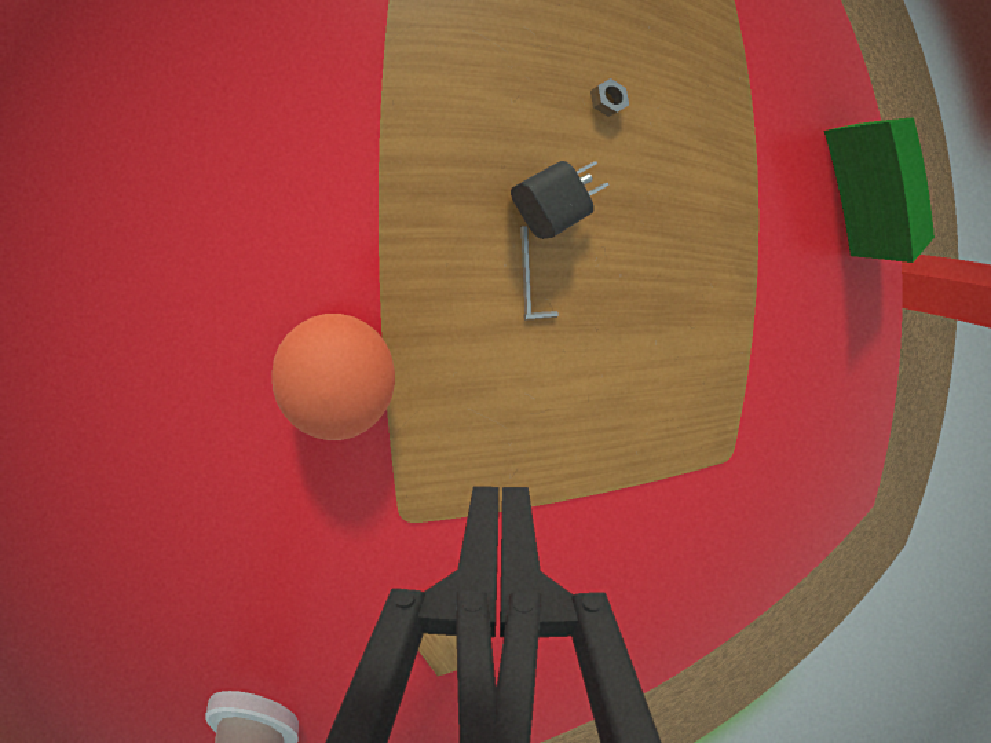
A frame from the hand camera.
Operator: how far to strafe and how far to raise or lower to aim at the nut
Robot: right by 2.6 inches and up by 5.2 inches
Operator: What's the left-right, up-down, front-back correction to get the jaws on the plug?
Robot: right by 0.9 inches, up by 2.7 inches and forward by 4.6 inches
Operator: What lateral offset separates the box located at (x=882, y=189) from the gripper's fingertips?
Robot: right by 13.4 inches
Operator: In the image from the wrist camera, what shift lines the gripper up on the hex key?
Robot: right by 0.5 inches and up by 0.9 inches
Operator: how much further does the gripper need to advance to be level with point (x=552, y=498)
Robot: approx. 4.0 inches
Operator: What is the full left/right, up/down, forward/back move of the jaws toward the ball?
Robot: left by 2.5 inches, up by 0.5 inches and forward by 1.8 inches
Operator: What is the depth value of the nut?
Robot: approx. 8.0 inches
